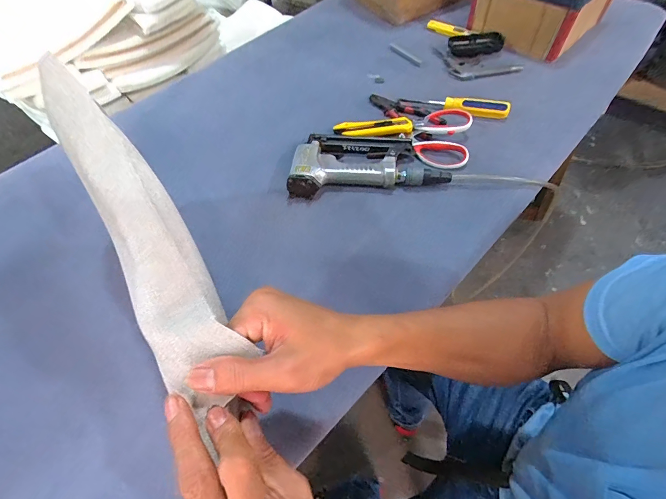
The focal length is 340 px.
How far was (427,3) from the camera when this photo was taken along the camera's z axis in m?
0.746

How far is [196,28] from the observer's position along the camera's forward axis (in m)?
1.145

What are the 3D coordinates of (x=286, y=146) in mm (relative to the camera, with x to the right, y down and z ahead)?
(-85, -188, 627)

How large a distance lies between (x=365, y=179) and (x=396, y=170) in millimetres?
52

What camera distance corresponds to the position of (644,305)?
0.807 ft

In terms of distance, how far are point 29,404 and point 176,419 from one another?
0.353 metres

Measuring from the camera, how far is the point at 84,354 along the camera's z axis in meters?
0.448

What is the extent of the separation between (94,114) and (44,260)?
13.56 inches

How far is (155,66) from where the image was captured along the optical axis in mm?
1179

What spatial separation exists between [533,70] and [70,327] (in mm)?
888

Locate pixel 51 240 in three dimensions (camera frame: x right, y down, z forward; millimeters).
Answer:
(-447, -14, 547)

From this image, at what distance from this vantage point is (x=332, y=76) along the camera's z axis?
2.483 ft

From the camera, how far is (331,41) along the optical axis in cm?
77.2

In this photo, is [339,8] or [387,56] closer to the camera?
[387,56]

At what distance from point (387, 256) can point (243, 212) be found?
0.245 meters

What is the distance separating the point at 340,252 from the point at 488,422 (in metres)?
0.369

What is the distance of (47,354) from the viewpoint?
0.452m

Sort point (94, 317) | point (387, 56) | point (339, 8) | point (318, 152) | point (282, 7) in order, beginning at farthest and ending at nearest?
point (282, 7)
point (339, 8)
point (387, 56)
point (318, 152)
point (94, 317)

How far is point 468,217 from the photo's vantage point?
527 mm

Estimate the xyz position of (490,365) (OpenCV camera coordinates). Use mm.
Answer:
(144, 106, 315)

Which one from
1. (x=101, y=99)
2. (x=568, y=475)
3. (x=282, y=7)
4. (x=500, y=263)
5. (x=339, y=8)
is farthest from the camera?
(x=282, y=7)

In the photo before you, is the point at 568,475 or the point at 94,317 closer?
the point at 568,475

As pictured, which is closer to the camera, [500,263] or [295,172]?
[295,172]
